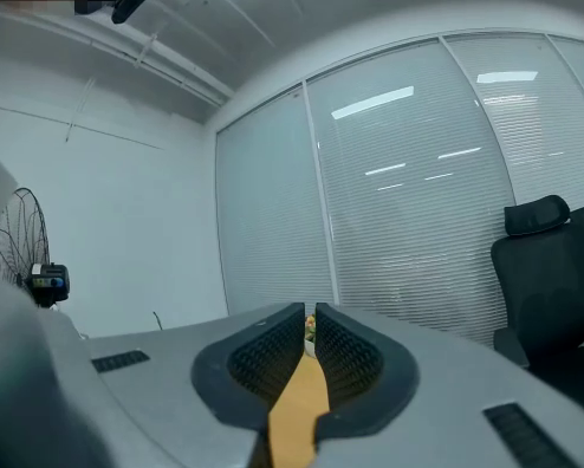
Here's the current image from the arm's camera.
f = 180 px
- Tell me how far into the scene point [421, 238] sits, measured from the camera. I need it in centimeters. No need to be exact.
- 81cm
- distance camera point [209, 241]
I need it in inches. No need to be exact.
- 70in
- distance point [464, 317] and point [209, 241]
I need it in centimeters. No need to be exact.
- 209cm
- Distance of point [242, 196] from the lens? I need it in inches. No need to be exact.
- 60in
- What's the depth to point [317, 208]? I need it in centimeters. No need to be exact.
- 114cm
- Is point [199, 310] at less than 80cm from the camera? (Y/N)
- N
